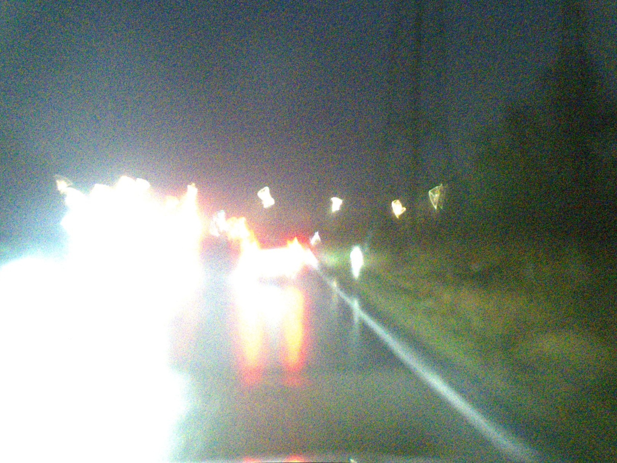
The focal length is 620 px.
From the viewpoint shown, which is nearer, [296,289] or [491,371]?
[491,371]

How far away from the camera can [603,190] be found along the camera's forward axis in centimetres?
1724

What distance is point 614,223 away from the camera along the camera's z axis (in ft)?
46.2

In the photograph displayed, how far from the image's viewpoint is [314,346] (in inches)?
335

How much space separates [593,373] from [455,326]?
11.2 feet

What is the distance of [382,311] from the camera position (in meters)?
13.3

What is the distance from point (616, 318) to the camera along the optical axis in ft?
33.9

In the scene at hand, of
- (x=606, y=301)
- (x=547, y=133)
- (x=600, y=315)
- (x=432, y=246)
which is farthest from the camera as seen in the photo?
(x=432, y=246)

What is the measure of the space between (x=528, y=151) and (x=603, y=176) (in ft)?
8.76

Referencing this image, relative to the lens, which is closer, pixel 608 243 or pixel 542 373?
pixel 542 373

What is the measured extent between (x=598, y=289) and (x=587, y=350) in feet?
18.4

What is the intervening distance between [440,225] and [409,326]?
994 inches

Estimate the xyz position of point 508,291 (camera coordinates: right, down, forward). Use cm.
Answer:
(463, 132, 1451)

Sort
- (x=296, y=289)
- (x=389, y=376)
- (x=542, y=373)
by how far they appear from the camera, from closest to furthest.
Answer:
(x=389, y=376), (x=542, y=373), (x=296, y=289)

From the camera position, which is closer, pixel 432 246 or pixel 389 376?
pixel 389 376

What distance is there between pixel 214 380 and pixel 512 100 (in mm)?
46706

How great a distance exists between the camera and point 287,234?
1815cm

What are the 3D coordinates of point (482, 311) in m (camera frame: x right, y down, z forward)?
(3.57, 1.56, 12.81)

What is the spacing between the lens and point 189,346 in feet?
27.9

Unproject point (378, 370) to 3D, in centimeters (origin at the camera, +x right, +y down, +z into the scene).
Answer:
(77, 147, 689)

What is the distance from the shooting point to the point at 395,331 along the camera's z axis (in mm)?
9884

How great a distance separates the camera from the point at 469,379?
22.6ft

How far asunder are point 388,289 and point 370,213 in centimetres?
3031
